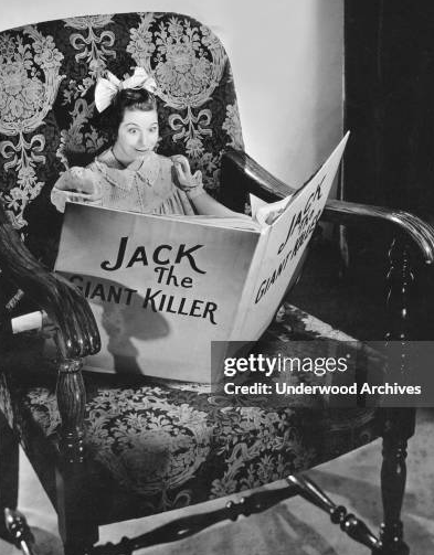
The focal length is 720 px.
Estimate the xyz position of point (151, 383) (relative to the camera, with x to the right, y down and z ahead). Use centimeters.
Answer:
(-9, 14, 98)

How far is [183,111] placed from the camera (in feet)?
3.98

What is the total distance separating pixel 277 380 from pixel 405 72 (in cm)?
103

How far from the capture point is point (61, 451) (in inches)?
33.8

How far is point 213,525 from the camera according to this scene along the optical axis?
4.18 feet

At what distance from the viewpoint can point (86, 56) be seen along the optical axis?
3.70ft

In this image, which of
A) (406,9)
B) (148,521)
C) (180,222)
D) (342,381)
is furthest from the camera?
(406,9)

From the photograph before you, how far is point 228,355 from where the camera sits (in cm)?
98

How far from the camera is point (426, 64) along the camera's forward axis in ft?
5.42

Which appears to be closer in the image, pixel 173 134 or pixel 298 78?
pixel 173 134

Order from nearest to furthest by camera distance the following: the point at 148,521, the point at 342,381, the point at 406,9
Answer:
1. the point at 342,381
2. the point at 148,521
3. the point at 406,9

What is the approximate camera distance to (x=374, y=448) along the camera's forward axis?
58.9 inches

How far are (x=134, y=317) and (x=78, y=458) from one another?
0.19m

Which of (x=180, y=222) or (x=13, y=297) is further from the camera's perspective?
(x=13, y=297)

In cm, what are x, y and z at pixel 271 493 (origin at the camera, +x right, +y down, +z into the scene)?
(9, 36, 120)

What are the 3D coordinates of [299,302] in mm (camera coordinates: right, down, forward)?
(229, 70, 1980)

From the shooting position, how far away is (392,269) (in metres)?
1.04

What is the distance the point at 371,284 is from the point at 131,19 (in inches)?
44.4

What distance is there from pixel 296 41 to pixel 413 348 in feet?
3.61

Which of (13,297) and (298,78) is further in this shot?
(298,78)

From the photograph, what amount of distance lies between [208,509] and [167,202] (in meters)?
0.59

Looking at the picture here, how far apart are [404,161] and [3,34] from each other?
108 centimetres

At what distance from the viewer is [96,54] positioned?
113 cm
